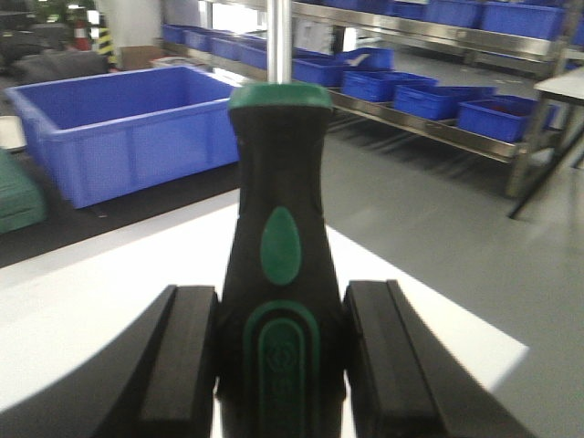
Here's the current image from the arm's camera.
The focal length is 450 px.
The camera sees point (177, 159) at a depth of 1.01 m.
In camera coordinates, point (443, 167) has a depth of 3.02 m.
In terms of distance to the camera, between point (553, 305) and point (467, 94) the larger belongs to point (467, 94).
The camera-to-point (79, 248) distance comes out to 0.86 m.
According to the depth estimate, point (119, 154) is 0.91 m from the camera.
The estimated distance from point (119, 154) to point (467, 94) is 2.69 m.
